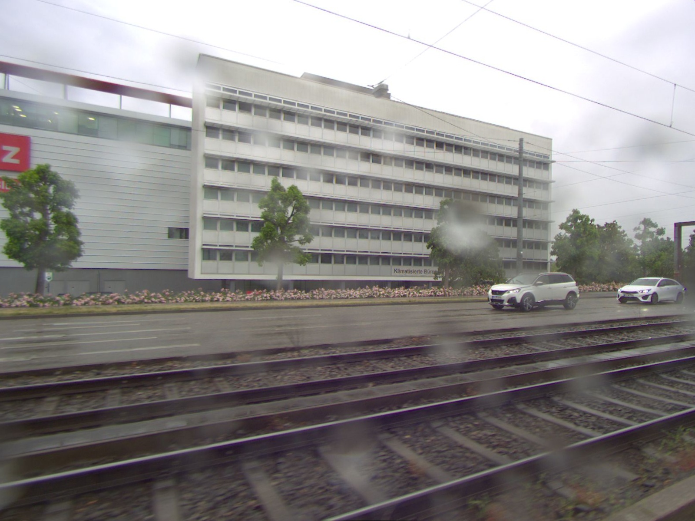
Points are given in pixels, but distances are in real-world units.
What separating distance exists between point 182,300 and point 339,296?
23.8 feet

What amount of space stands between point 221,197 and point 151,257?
63.2ft

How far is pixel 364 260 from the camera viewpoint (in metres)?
59.0

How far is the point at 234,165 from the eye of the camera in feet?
169

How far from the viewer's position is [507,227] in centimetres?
7039

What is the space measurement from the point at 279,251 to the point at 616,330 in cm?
1945

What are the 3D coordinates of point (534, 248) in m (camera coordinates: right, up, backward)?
(32.76, 2.11, -73.08)

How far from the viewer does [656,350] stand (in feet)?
26.2

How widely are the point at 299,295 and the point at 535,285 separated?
43.6ft

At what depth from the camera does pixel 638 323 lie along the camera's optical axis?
39.2ft

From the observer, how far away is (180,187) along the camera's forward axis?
2556 inches

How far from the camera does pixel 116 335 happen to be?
10270 mm

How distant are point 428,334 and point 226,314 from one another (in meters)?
7.68

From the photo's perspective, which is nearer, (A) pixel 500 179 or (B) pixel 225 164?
(B) pixel 225 164

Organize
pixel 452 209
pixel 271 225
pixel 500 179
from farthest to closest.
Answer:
pixel 500 179, pixel 452 209, pixel 271 225

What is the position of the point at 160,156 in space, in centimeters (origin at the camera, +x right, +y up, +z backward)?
(-2689, 1443, -6384)

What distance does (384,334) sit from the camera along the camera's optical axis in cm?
951

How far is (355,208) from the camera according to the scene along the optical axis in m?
58.2

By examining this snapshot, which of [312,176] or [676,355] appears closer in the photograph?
[676,355]

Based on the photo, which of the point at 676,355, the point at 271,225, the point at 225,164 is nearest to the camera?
the point at 676,355

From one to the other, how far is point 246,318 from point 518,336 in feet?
26.2

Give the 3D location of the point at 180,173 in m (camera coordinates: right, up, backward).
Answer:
(-24.55, 12.29, -64.96)

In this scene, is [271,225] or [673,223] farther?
[673,223]
